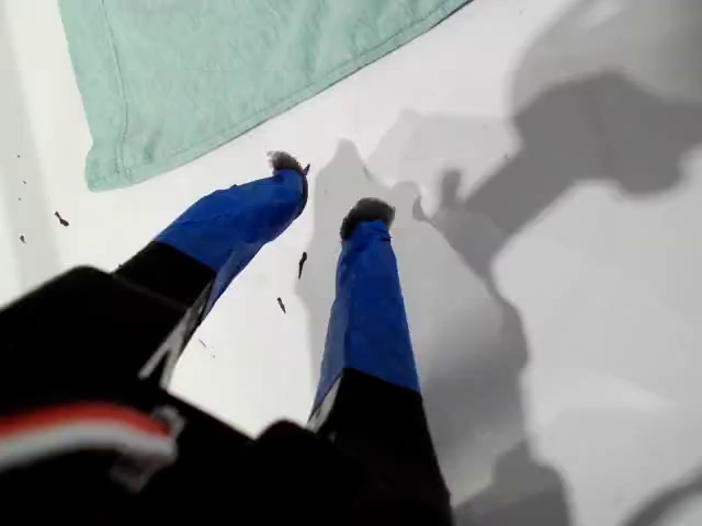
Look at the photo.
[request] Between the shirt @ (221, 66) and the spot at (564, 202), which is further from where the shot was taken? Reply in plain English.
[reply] Comparing the spot at (564, 202) with the shirt @ (221, 66), the object at greater depth is the shirt @ (221, 66).
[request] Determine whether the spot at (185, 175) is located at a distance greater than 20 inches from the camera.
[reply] No
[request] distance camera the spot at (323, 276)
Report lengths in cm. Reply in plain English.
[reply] The z-distance from the camera to the spot at (323, 276) is 21.4 centimetres.
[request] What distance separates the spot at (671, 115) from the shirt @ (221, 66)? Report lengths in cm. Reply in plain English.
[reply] The distance separating the spot at (671, 115) and the shirt @ (221, 66) is roughly 16.3 centimetres.
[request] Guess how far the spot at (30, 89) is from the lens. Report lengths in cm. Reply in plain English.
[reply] Seen from the camera, the spot at (30, 89) lies at a depth of 30.8 centimetres.
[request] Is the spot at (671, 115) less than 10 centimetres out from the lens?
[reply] No
